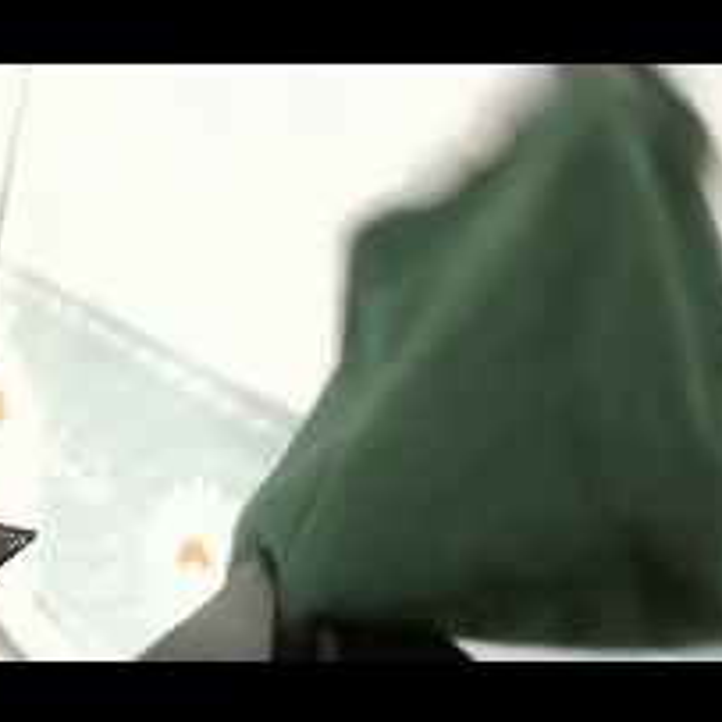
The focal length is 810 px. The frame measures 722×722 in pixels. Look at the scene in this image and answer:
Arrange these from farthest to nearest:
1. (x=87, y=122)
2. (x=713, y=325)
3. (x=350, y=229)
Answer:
1. (x=87, y=122)
2. (x=350, y=229)
3. (x=713, y=325)

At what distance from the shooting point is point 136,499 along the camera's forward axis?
1.994 ft

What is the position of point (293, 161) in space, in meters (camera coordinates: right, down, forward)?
(-0.042, -0.122, 0.506)

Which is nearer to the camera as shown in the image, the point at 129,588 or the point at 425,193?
the point at 425,193

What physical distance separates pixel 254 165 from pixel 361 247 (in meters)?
0.111

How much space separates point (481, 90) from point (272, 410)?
22.2 centimetres

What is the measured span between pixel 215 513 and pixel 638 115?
352mm

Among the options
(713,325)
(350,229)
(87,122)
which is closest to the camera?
(713,325)

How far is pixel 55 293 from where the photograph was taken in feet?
2.286

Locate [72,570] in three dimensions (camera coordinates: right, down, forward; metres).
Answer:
(-0.244, 0.178, 0.665)

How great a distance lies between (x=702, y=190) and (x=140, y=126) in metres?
0.417

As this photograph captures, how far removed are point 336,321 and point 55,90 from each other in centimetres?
39.6

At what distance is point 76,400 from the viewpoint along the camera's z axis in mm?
670

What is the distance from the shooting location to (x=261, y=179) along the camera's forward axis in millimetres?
525

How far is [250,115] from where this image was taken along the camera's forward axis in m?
0.533

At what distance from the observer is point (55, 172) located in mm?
701

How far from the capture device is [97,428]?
2.119 ft

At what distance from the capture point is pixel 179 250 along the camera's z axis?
1.906 feet

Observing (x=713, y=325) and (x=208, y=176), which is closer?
(x=713, y=325)

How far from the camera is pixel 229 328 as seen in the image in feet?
1.782

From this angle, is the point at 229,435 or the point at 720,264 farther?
the point at 229,435

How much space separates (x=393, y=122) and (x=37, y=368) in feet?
1.390

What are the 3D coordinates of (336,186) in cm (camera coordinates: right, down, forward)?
(-1.5, -10.2, 48.3)
